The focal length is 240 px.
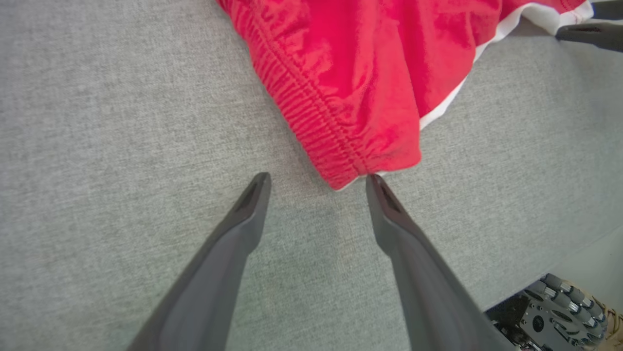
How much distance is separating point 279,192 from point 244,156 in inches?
0.94

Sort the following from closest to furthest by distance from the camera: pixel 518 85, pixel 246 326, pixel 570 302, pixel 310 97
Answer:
1. pixel 310 97
2. pixel 246 326
3. pixel 518 85
4. pixel 570 302

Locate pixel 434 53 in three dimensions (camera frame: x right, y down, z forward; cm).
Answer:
(6.2, -5.7, 11.8)

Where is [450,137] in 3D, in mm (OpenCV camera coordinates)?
(82, -18, 139)

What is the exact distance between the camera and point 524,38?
0.533 feet

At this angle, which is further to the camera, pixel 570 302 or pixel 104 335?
pixel 570 302

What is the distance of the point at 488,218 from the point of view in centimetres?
14.3

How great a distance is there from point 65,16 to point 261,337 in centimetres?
18.0

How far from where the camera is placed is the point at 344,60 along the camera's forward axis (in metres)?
0.092

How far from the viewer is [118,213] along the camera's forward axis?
0.100 m

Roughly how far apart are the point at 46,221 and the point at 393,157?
0.148 m

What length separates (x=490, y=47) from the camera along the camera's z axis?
0.154 m

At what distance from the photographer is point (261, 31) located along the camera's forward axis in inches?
3.62

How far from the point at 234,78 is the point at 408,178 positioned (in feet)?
0.345

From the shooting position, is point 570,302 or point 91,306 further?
point 570,302

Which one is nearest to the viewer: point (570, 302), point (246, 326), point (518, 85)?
point (246, 326)

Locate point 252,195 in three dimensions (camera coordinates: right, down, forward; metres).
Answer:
(-0.022, 0.011, 0.091)

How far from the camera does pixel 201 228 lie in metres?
0.107

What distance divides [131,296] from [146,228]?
0.029 metres

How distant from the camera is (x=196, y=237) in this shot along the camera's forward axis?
0.349ft

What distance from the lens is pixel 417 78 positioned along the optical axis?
118 mm

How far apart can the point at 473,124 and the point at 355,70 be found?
0.324 feet
